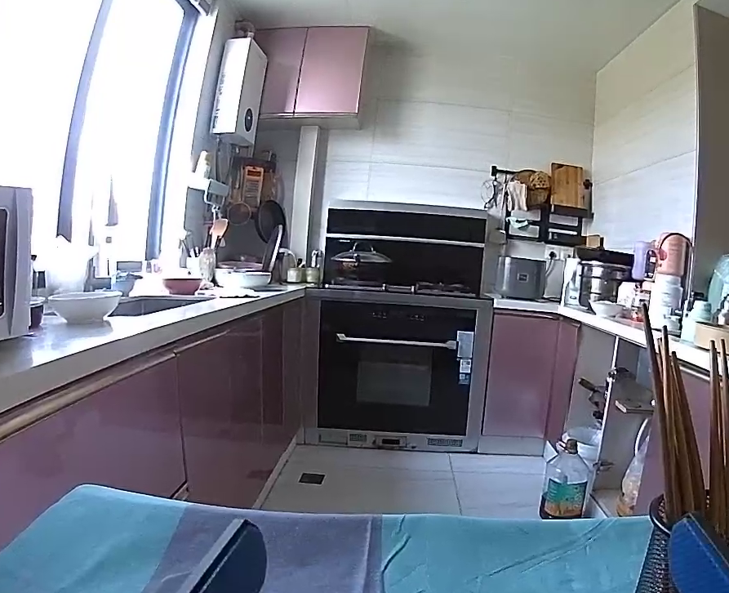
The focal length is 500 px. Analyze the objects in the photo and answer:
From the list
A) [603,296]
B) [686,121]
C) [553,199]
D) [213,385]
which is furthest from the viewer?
[553,199]

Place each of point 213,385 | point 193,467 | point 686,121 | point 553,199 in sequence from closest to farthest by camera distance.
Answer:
point 193,467 < point 213,385 < point 686,121 < point 553,199

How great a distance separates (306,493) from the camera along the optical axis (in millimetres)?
1978

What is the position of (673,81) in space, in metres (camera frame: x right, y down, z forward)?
(1.294, -1.031, 1.786)

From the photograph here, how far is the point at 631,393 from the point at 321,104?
219.1cm

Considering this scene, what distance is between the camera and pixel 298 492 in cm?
197.9

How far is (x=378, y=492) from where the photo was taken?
79.05 inches

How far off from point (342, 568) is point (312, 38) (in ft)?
9.653

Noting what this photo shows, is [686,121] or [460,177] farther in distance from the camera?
[460,177]

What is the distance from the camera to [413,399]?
248.2cm

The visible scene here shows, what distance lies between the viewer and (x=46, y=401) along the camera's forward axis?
0.602 metres

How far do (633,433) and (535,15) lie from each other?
2.127 m

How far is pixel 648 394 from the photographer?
61.85 inches

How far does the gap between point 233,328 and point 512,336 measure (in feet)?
4.727

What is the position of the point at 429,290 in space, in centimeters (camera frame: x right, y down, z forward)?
(33.2, -3.2, 255.6)

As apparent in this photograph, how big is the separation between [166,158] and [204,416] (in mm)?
1542

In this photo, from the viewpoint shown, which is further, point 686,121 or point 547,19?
point 547,19

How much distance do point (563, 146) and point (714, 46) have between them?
1.352m

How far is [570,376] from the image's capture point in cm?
221.1

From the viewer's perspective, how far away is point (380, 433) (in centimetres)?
250.4

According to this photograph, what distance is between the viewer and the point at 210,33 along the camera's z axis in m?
2.241

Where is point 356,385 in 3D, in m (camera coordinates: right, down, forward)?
(-0.044, 0.440, 2.501)

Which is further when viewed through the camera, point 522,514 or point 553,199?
point 553,199
